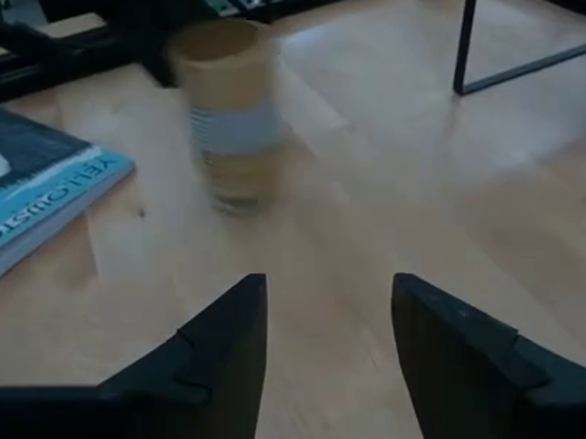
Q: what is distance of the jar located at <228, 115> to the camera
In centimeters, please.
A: about 25.8 centimeters
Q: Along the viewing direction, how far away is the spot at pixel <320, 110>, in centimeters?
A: about 40.4 centimeters
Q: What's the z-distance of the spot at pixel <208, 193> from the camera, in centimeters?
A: about 34.0 centimeters
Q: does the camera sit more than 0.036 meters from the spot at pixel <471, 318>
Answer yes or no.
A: yes
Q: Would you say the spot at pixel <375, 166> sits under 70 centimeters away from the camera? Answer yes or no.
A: yes
